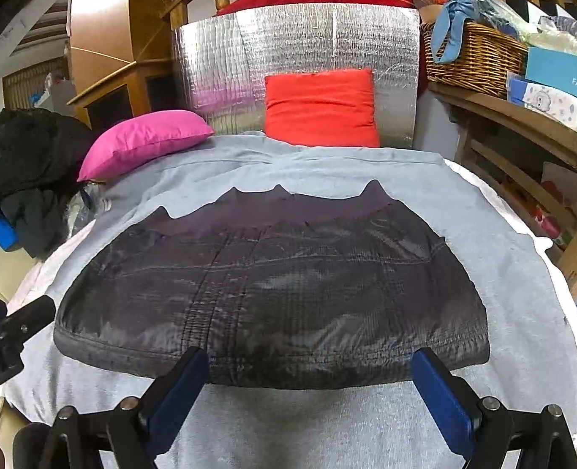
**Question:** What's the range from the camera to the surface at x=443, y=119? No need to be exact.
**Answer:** I'd say 890 millimetres.

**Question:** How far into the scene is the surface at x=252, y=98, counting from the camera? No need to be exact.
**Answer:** 994 millimetres.

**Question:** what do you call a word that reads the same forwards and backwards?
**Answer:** a palindrome

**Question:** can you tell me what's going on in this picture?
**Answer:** a dark, padded piece of clothing is laid out on a surface covered with a greyish sheet, with cushions and household clutter around it and black gripper parts at the edges.

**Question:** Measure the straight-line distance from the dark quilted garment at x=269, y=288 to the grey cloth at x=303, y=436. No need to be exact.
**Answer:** Estimated: 144 millimetres.

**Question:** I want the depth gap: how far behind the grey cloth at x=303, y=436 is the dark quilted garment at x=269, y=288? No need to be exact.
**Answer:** Roughly 71 millimetres.

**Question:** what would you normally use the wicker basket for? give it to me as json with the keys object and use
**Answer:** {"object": "wicker basket", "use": "holding and storing household items"}

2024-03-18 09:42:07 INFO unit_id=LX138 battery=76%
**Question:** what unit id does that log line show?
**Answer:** the unit id is LX138.

